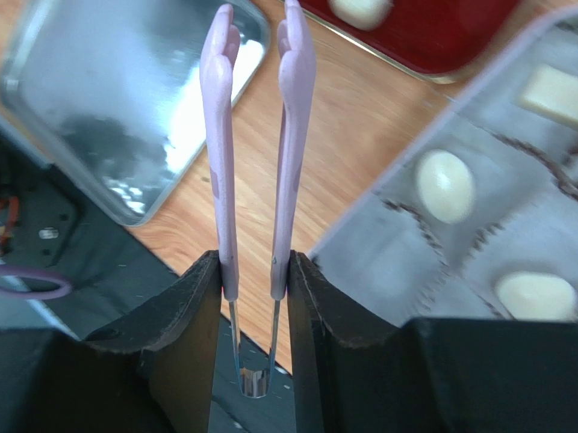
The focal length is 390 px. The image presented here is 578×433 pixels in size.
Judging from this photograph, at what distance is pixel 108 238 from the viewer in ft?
1.02

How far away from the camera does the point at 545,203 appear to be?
20.3cm

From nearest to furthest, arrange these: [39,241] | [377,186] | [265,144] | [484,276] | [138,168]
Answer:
[377,186]
[484,276]
[265,144]
[138,168]
[39,241]

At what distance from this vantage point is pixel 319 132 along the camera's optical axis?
255 millimetres

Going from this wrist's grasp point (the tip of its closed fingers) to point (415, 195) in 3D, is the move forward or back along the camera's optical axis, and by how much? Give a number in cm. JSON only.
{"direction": "forward", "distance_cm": 7.5}

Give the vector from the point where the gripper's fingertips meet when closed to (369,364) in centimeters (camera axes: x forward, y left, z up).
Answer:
(-10.3, -2.4, 0.0)

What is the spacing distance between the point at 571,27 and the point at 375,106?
96 millimetres

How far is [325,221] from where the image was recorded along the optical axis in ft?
0.87

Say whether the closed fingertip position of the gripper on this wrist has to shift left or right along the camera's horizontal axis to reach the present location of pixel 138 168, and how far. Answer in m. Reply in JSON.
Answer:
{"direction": "left", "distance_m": 0.102}

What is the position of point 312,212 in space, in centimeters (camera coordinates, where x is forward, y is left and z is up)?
(26.5, -1.5, 0.3)

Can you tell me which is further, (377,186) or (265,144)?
(265,144)

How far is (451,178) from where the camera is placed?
21.7 cm

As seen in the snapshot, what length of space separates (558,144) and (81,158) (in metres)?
0.32

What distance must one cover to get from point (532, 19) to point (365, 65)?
8.7 cm

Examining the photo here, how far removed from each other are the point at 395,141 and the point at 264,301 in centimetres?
14.3

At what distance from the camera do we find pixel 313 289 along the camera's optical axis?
101 mm

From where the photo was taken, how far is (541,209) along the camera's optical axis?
0.20m

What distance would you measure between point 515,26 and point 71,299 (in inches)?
14.69

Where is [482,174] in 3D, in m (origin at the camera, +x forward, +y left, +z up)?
(0.215, -0.102, 0.022)

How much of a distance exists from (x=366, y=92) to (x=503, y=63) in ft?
0.27

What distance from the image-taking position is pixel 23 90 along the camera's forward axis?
309 mm

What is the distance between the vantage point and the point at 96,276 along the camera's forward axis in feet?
1.04

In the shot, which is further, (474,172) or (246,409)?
(246,409)

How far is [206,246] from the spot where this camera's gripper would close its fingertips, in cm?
14.9

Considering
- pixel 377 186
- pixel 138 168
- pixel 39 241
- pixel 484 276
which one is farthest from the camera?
pixel 39 241

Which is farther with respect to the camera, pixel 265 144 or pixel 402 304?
pixel 265 144

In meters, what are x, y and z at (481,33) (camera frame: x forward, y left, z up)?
(0.218, -0.103, 0.099)
